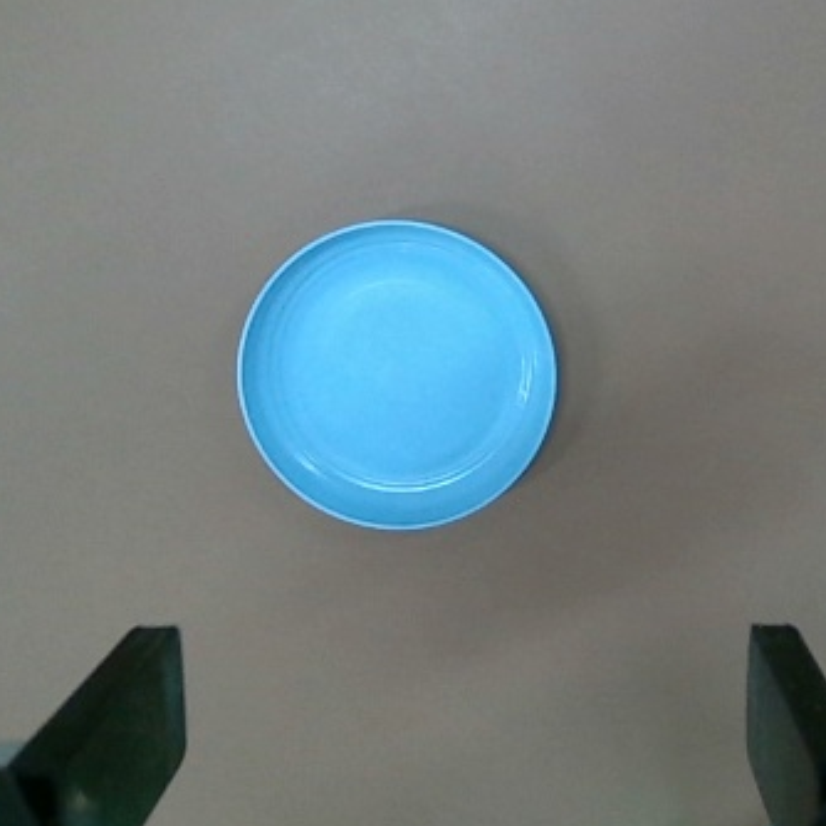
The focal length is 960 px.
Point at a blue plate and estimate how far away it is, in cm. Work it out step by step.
Pixel: (399, 352)
Endpoints: (238, 374), (555, 374)
Size in the image = 555 - 238 = 317 px
Actual size: about 19.8 cm
Depth = focal length * actual size / size in the image = 960 * 19.8 / 317 = 60.0 cm
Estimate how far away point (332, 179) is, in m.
0.60
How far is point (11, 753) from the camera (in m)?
0.66
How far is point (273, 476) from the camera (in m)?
0.63
